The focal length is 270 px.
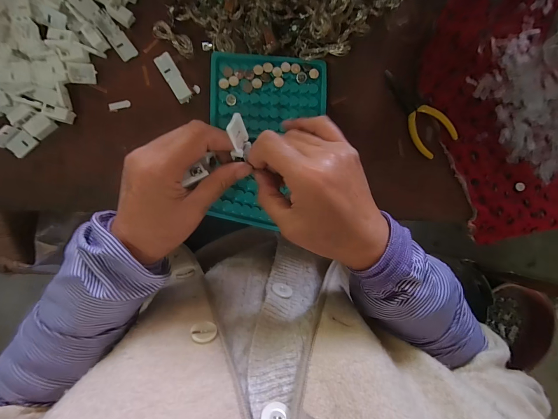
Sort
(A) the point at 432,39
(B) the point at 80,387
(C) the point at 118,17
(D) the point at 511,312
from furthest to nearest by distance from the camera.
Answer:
(D) the point at 511,312 → (A) the point at 432,39 → (C) the point at 118,17 → (B) the point at 80,387

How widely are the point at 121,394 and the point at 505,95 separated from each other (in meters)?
0.531

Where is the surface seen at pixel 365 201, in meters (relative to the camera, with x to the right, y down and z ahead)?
(0.069, -0.006, 0.216)

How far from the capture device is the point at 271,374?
8.60 inches

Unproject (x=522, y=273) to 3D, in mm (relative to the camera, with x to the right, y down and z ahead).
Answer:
(463, 122, 517)

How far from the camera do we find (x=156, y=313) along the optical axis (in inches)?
10.46

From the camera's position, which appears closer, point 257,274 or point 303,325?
point 303,325

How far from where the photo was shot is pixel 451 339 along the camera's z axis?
26.4cm

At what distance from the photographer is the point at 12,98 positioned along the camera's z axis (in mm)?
288

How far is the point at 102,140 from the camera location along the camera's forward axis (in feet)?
1.060

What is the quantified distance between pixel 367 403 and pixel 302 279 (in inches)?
6.27

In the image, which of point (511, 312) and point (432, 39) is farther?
point (511, 312)

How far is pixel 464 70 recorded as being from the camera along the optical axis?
0.355 m

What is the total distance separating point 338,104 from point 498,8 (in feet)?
0.827

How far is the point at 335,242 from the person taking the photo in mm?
211

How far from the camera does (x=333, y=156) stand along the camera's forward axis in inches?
8.11

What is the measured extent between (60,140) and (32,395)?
0.255 meters

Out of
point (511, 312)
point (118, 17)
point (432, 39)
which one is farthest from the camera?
point (511, 312)

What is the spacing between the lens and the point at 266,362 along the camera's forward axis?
0.748 ft

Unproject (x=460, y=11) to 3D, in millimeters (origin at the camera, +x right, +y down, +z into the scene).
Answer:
(235, -255, 352)

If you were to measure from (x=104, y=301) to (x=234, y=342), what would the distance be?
0.375 feet

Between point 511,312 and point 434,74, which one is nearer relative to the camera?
point 434,74

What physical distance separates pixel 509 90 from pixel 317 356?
0.416m
